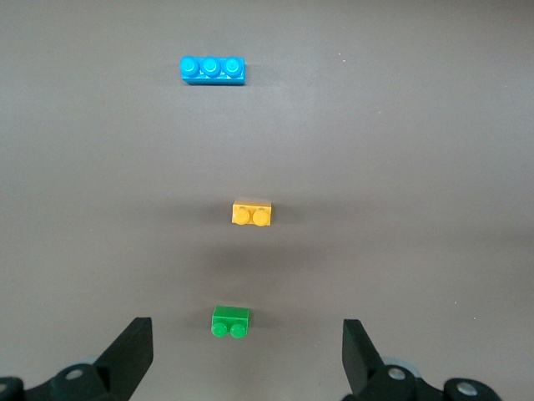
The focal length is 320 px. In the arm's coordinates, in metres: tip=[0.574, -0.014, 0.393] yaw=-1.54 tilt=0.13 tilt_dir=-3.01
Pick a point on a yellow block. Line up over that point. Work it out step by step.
Yellow block: pixel (252, 214)
Spot straight below the gripper: (260, 190)
Offset right in the picture ≈ -0.013 m
Offset up in the picture ≈ -0.031 m
Picture right, in the arm's axes = (cos(yaw), sin(yaw)) = (cos(-1.54), sin(-1.54)) = (0.031, -1.000)
Picture up, in the arm's axes = (-sin(yaw), cos(yaw)) = (1.000, 0.031)
Move = offset right × picture right + offset up × picture up = -0.013 × (0.031, -1.000) + (-0.031) × (1.000, 0.031) = (-0.031, 0.012) m
Goal = tip + move = (0.574, -0.014) + (-0.031, 0.012) = (0.543, -0.002) m
Distance to move = √((-0.031)² + 0.012²) = 0.033 m
Lined up already (within 0.02 m)? 0.033 ≥ 0.02, so no
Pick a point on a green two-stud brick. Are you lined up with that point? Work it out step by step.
Green two-stud brick: pixel (229, 321)
Spot straight below the gripper: (260, 190)
Offset right in the picture ≈ -0.058 m
Offset up in the picture ≈ -0.222 m
Picture right, in the arm's axes = (cos(yaw), sin(yaw)) = (cos(-1.54), sin(-1.54)) = (0.031, -1.000)
Picture up, in the arm's axes = (-sin(yaw), cos(yaw)) = (1.000, 0.031)
Move = offset right × picture right + offset up × picture up = -0.058 × (0.031, -1.000) + (-0.222) × (1.000, 0.031) = (-0.224, 0.051) m
Goal = tip + move = (0.574, -0.014) + (-0.224, 0.051) = (0.350, 0.037) m
Distance to move = √((-0.224)² + 0.051²) = 0.230 m
Lined up (within 0.02 m)? 0.230 ≥ 0.02, so no
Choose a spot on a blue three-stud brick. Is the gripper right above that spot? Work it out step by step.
Blue three-stud brick: pixel (213, 68)
Spot straight below the gripper: (260, 190)
Offset right in the picture ≈ -0.064 m
Offset up in the picture ≈ 0.191 m
Picture right, in the arm's axes = (cos(yaw), sin(yaw)) = (cos(-1.54), sin(-1.54)) = (0.031, -1.000)
Picture up, in the arm's axes = (-sin(yaw), cos(yaw)) = (1.000, 0.031)
Move = offset right × picture right + offset up × picture up = -0.064 × (0.031, -1.000) + 0.191 × (1.000, 0.031) = (0.189, 0.070) m
Goal = tip + move = (0.574, -0.014) + (0.189, 0.070) = (0.763, 0.056) m
Distance to move = √(0.189² + 0.070²) = 0.202 m
Lined up (within 0.02 m)? 0.202 ≥ 0.02, so no
